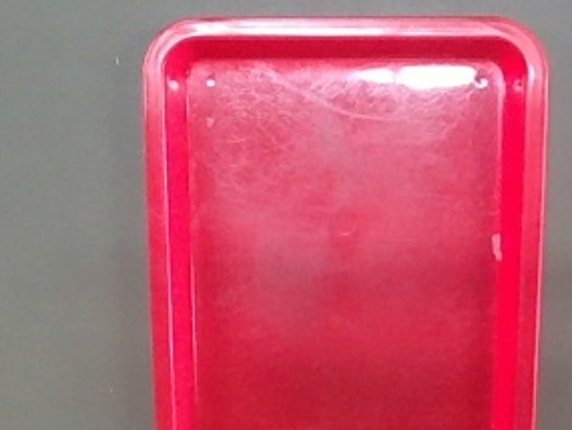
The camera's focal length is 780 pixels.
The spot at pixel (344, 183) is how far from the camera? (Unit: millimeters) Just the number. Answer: 548
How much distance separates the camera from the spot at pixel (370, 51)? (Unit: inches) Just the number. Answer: 20.9
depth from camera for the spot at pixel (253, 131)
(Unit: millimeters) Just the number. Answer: 551
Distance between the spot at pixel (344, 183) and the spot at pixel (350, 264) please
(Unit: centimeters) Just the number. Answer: 5.7
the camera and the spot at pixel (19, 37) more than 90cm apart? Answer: No
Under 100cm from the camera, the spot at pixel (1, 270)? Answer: Yes
